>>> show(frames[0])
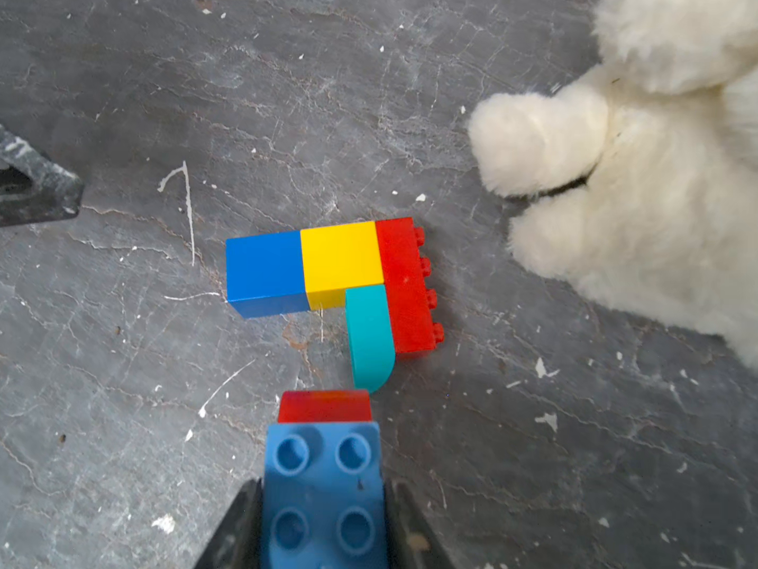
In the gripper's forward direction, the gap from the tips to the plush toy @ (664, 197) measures 0.080 m.
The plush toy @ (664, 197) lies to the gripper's right.
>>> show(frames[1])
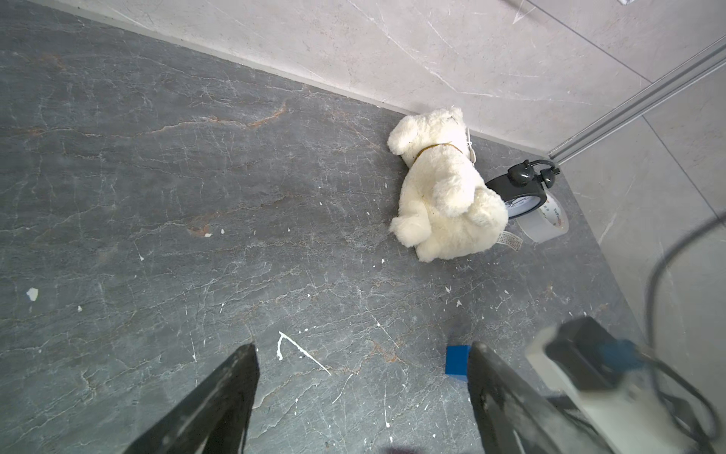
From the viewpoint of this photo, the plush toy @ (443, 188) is 0.297 m away.
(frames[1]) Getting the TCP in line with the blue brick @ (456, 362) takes 0.120 m to the right and 0.213 m down.
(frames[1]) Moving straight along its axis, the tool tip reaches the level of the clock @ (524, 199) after 0.330 m.
